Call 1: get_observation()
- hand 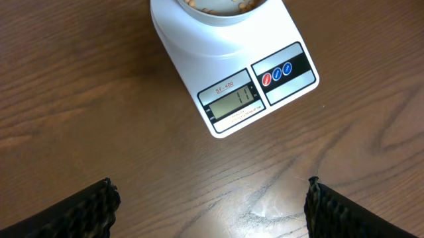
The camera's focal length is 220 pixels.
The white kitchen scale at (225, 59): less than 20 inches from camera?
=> yes
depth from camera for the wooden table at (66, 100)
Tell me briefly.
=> Close to 10 inches.
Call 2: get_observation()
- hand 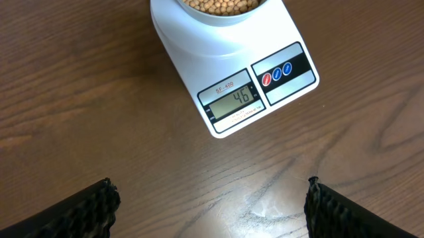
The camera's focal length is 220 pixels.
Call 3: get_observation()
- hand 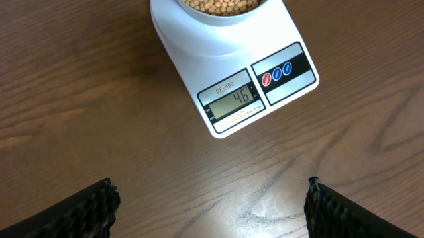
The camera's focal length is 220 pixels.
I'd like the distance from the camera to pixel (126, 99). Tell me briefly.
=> Close to 11 inches.
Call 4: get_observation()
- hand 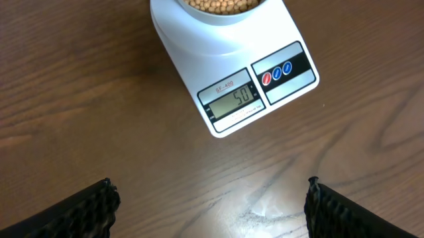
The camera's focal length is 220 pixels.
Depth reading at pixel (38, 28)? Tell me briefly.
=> 10 inches or so.
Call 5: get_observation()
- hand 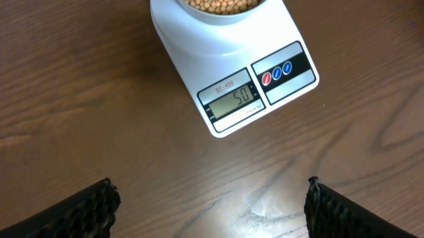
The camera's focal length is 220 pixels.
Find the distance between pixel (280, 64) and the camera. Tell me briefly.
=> 10 inches or so.
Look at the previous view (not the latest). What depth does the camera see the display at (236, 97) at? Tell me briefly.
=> That's 10 inches.
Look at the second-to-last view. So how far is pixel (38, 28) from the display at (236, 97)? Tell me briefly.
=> It comes to 10 inches.
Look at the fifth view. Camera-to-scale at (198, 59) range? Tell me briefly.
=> Its depth is about 10 inches.
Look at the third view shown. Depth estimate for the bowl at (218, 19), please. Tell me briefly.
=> It's 8 inches away.
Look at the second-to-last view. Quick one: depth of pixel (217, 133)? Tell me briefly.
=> Somewhere near 10 inches.
